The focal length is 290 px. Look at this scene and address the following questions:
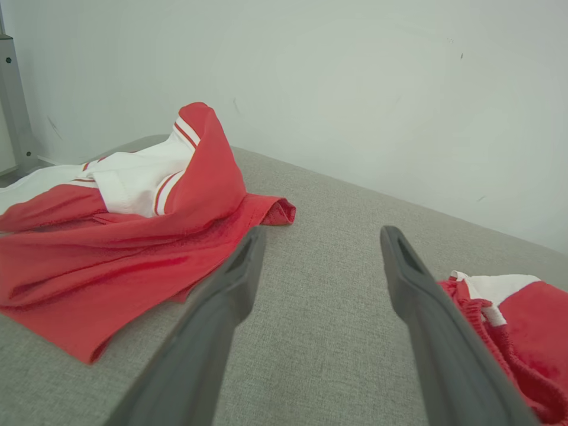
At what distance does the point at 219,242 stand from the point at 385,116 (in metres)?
0.438

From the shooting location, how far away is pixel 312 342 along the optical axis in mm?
203

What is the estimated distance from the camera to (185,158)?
30.0cm

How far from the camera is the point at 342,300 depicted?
9.19 inches

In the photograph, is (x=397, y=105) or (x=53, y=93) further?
(x=53, y=93)

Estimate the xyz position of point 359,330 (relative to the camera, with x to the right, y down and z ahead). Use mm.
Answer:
(57, 89, 215)

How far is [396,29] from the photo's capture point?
46.7 cm

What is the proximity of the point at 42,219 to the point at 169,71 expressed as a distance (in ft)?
1.593

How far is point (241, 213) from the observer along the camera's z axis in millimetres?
269

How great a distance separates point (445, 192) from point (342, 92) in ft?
1.001

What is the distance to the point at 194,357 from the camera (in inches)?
2.54

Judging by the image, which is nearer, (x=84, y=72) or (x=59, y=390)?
(x=59, y=390)

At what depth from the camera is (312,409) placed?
17.4 cm

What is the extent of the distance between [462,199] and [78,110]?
2.905 feet

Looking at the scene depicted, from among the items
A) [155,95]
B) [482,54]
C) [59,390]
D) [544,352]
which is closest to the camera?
[59,390]

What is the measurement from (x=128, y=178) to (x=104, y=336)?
12.2cm

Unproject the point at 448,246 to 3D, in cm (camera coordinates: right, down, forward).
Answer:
(20.3, 4.2, 33.8)

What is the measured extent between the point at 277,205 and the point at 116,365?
0.172 metres

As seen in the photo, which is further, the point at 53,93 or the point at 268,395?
the point at 53,93

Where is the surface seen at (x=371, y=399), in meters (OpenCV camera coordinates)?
(0.055, 0.119, 0.181)

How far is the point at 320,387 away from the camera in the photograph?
0.598 feet

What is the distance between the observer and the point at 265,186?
36.4cm

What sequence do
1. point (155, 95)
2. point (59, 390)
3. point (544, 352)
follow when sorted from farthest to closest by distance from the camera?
point (155, 95) > point (544, 352) > point (59, 390)
